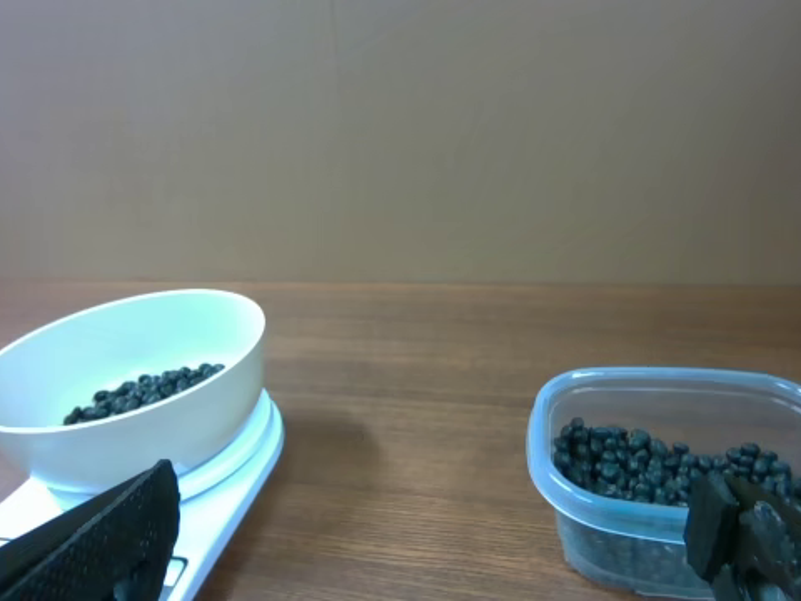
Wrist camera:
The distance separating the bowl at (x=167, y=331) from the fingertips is three hundred seventy-nine millimetres.
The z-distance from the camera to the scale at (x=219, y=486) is three hundred thirty millimetres.
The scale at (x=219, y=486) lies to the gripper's left.
